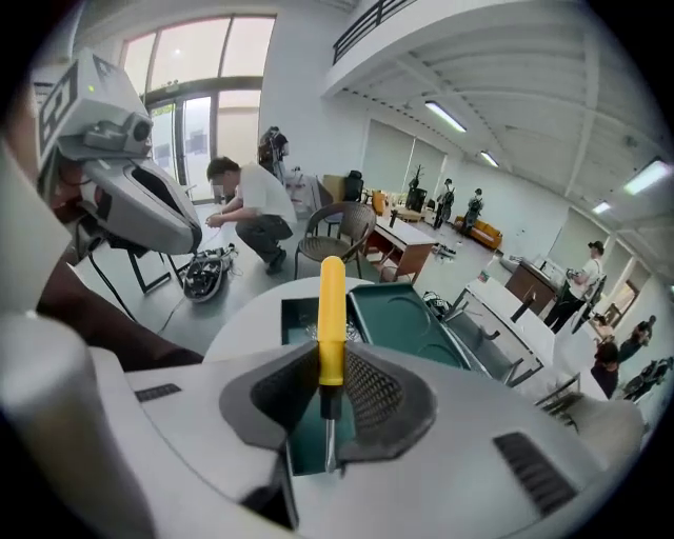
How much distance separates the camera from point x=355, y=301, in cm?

26.7 cm

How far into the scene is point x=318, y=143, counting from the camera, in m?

2.952 m

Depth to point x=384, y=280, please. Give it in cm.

122.6 cm

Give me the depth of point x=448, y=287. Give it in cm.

213.7 cm

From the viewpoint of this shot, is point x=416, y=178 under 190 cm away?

No

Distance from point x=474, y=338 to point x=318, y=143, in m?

4.049 m

